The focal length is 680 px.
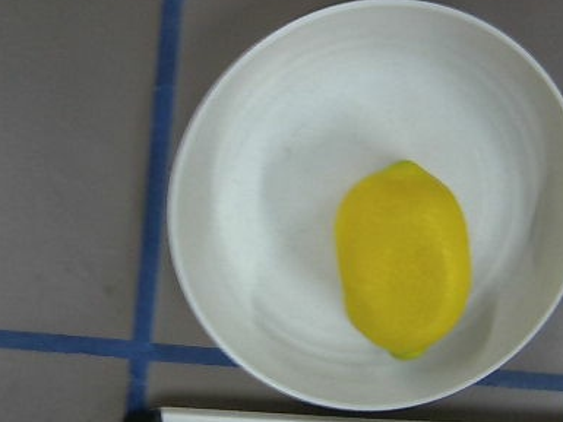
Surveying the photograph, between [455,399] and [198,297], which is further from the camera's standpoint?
[455,399]

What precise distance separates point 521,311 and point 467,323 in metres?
0.028

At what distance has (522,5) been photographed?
322 mm

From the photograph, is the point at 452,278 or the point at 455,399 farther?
the point at 455,399

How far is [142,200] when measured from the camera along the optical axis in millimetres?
341

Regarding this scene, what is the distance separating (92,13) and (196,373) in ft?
0.616

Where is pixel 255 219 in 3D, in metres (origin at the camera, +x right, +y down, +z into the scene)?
(-0.013, 0.004, 0.340)

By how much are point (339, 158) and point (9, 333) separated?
189mm

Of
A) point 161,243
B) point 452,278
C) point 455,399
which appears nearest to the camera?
point 452,278

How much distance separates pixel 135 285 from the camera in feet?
1.152

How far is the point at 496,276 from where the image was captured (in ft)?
1.145

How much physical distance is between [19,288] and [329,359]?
0.526 feet

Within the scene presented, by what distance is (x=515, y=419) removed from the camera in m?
0.377

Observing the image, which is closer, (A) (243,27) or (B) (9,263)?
(A) (243,27)

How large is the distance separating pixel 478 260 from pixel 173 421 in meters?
0.180

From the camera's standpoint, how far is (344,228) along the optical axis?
0.320 m

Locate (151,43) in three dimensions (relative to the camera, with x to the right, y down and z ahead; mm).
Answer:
(-62, -80, 322)

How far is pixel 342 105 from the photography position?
0.328m

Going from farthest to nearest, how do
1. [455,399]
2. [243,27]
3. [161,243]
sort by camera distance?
[455,399] → [161,243] → [243,27]

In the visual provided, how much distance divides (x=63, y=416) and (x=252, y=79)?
0.665ft

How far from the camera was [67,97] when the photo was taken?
32.7 cm

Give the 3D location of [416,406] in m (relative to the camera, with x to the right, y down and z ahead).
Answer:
(0.073, 0.106, 0.372)

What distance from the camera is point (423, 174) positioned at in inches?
12.41
